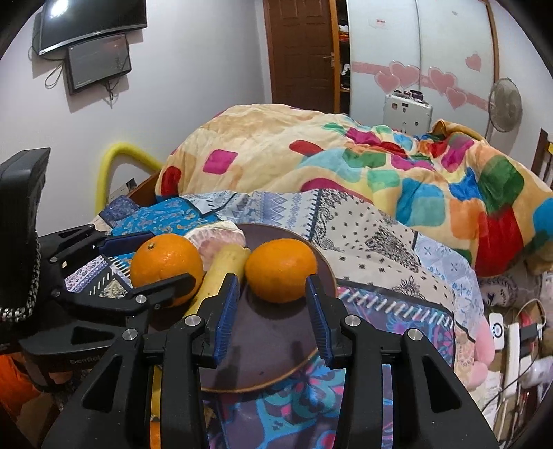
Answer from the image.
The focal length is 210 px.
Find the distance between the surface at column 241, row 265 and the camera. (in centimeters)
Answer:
19.7
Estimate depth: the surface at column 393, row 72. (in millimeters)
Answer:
1171
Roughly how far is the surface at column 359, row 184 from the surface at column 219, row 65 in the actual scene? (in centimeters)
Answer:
189.4
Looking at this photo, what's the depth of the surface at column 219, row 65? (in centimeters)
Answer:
150.3
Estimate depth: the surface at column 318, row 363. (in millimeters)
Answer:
147
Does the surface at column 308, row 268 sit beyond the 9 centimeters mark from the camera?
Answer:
Yes
